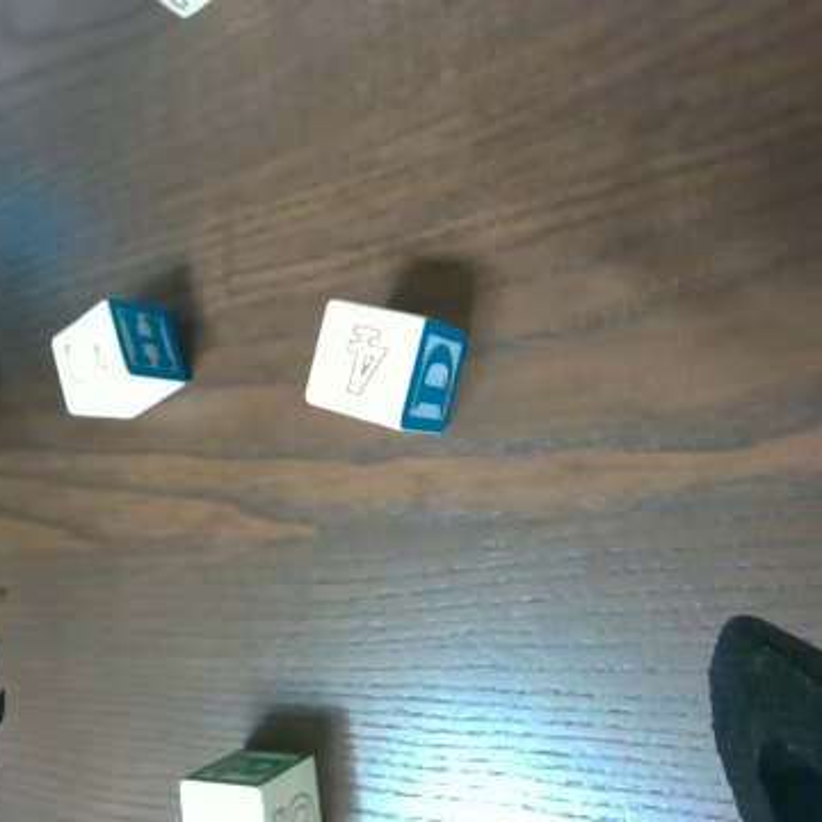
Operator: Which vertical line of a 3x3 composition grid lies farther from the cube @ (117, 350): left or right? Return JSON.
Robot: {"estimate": "right"}
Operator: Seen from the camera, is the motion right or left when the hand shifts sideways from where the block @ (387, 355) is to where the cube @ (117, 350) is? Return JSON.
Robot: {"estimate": "left"}
